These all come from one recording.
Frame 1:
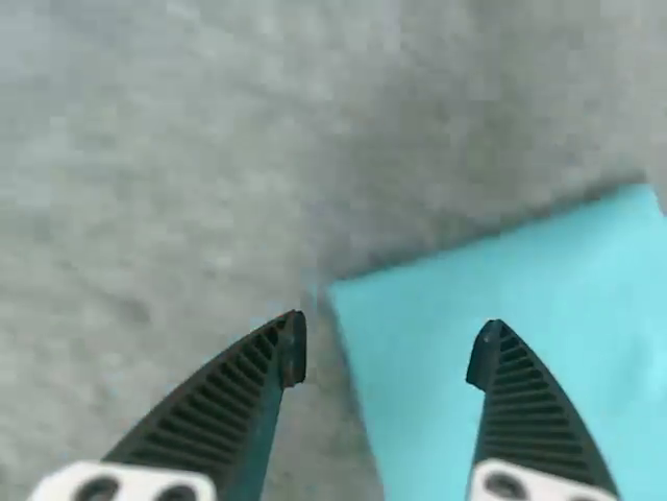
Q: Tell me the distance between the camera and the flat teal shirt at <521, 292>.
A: The camera is 17 cm from the flat teal shirt at <521, 292>.
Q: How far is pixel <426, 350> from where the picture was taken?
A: Around 17 cm.
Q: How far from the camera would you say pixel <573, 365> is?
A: About 18 cm from the camera.
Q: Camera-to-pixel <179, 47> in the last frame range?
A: The camera is 16 cm from pixel <179, 47> in the last frame.
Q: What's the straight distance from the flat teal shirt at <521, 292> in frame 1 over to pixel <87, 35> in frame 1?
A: It's about 17 cm.
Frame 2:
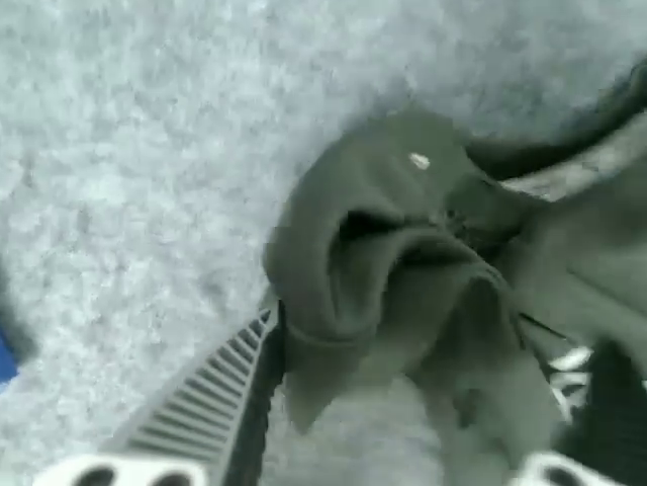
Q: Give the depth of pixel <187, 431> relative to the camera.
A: The camera is 8 cm from pixel <187, 431>.
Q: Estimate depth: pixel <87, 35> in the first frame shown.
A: I'd say 16 cm.
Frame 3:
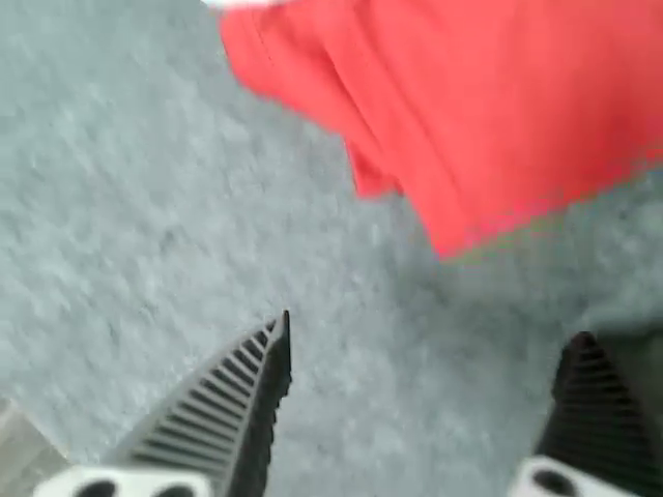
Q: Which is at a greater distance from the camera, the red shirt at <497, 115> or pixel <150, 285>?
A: The farther one is pixel <150, 285>.
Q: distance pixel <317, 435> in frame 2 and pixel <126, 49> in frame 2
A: My estimate is 15 cm.
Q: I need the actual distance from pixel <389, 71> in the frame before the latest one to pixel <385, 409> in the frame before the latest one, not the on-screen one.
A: Looks like 13 cm.
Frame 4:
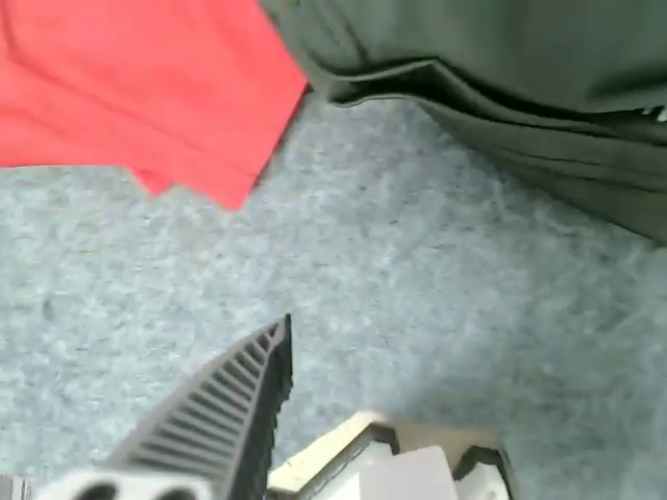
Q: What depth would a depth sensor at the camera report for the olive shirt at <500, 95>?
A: Approximately 18 cm.
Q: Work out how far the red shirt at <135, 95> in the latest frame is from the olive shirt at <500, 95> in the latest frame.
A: About 13 cm, straight-line.
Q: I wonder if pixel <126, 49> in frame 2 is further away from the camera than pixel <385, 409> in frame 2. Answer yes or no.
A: no
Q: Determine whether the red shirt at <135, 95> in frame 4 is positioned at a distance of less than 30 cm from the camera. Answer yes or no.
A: yes
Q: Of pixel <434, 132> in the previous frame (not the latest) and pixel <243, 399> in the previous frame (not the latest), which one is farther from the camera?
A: Farther: pixel <434, 132> in the previous frame (not the latest)
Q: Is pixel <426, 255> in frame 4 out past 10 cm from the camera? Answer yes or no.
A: yes
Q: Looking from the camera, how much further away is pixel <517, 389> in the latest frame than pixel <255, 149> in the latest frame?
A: About 5 cm further away.
